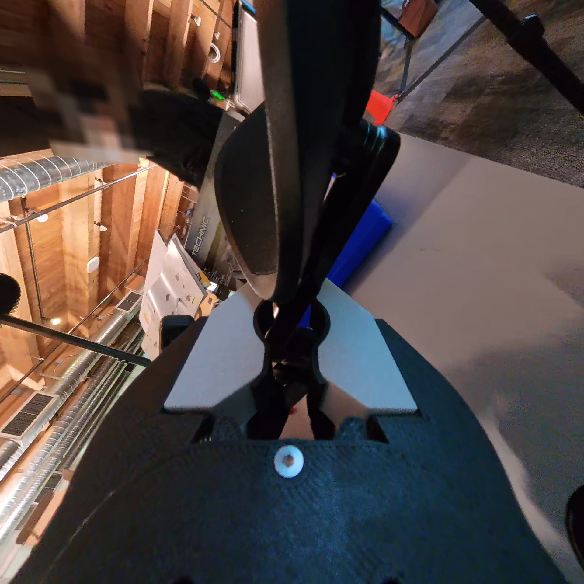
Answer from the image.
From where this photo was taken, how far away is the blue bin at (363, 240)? 26.1 centimetres
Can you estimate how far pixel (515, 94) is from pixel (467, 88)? 55.8 centimetres
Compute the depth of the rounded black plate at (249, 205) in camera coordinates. 7.3 centimetres
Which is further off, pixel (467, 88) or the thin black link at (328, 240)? pixel (467, 88)
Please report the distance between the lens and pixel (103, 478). 5.0 centimetres
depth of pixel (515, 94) 121.3 centimetres
